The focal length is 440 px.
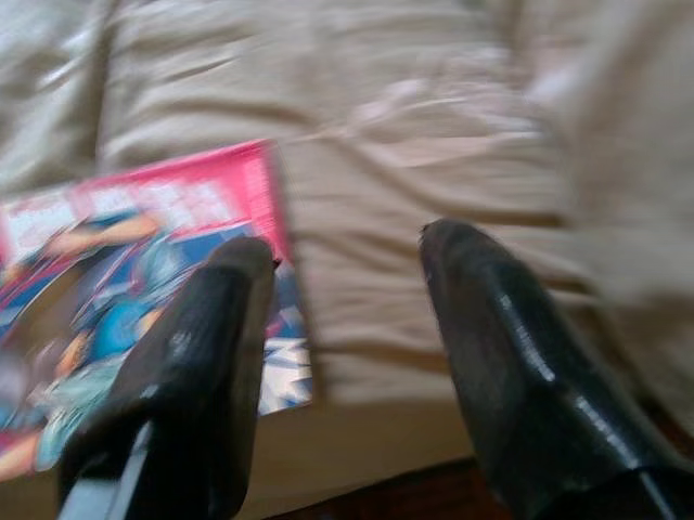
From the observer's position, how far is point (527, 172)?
0.234 metres

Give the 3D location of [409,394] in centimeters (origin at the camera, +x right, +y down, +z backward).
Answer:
(3.3, 6.9, -21.5)

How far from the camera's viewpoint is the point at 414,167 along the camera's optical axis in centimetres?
24.9

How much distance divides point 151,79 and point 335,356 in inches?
9.00

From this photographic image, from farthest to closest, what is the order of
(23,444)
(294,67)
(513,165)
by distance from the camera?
(294,67)
(513,165)
(23,444)

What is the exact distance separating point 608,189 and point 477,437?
0.158 meters

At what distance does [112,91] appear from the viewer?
0.294 metres

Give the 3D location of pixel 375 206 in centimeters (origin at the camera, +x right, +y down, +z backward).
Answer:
(1.8, -2.8, -24.3)

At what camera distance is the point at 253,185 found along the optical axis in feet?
0.809

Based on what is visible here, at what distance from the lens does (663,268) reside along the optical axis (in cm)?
17.0

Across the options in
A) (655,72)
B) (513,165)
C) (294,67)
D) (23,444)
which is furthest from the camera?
(294,67)

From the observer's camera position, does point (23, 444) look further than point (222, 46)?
No

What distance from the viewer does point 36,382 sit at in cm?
21.0

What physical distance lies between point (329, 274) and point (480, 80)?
0.505 feet

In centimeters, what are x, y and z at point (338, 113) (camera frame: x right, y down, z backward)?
(-0.2, -9.0, -27.1)

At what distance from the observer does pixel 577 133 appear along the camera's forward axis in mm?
195

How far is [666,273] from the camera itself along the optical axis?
16.9 cm

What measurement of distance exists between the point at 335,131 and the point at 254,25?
11.8 cm

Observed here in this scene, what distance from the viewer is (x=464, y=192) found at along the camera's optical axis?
238 millimetres

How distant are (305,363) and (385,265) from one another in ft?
0.213

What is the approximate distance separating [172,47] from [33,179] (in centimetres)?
13.0

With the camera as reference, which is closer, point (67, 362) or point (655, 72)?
point (655, 72)

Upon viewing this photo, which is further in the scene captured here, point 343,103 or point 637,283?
point 343,103
